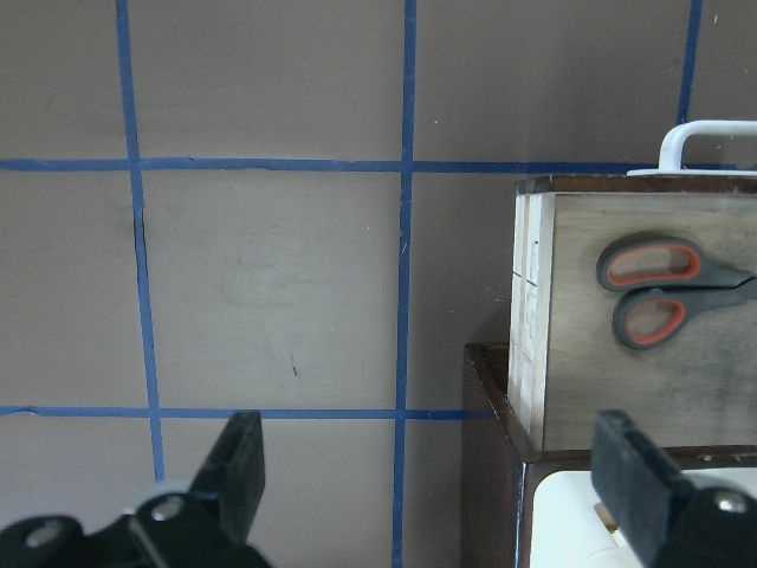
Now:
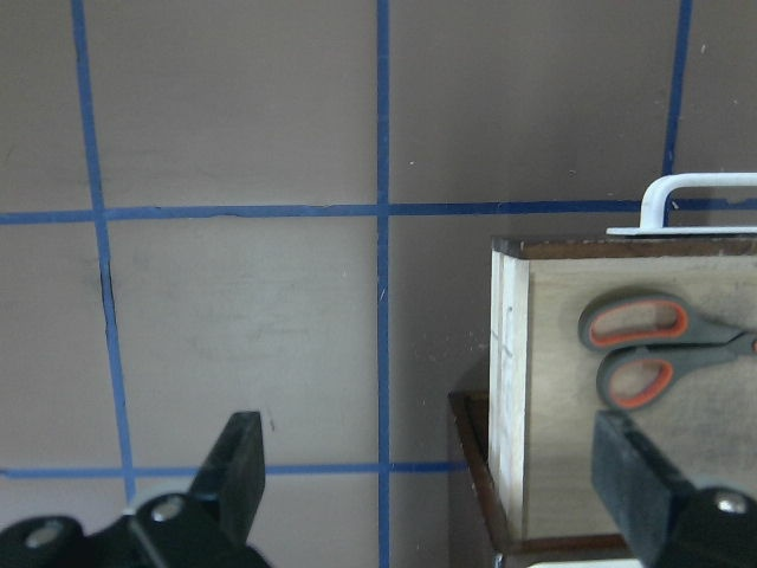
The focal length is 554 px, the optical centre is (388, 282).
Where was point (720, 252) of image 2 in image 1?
[735, 189]
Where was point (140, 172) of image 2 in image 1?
[175, 123]
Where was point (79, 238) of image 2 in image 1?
[114, 186]
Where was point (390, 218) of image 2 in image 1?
[414, 174]
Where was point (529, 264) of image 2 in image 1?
[555, 197]
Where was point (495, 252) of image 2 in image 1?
[519, 196]
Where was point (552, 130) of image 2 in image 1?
[571, 92]
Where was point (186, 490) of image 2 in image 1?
on the gripper
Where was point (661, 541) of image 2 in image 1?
on the gripper
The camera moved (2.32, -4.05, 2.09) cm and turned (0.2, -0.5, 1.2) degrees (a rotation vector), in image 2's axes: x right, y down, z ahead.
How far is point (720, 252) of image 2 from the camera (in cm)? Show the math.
In image 1: (735, 189)
Lens distortion: small
With the camera's turn undone = (735, 189) rotated by (-0.2, 0.5, -1.2) degrees = (740, 183)
Disparity in y = 183 - 252 = -69 px
Pixels from centre = 183 - 282 = -99 px
Depth = (focal length × move down - pixels from centre × move ahead) / disparity = (554 × (-4.05) - (-99) × 2.09) / (-69) = (-2243.7 - (-206.91)) / (-69) = -2036.79 / (-69) = 29.5 cm
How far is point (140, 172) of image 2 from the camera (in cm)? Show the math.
In image 1: (175, 123)
Lens distortion: small
With the camera's turn undone = (175, 123) rotated by (-0.2, 0.5, -1.2) degrees = (177, 130)
Disparity in y = 130 - 172 = -42 px
Pixels from centre = 130 - 282 = -152 px
Depth = (focal length × move down - pixels from centre × move ahead) / disparity = (554 × (-4.05) - (-152) × 2.09) / (-42) = (-2243.7 - (-317.68)) / (-42) = -1926.02 / (-42) = 45.9 cm
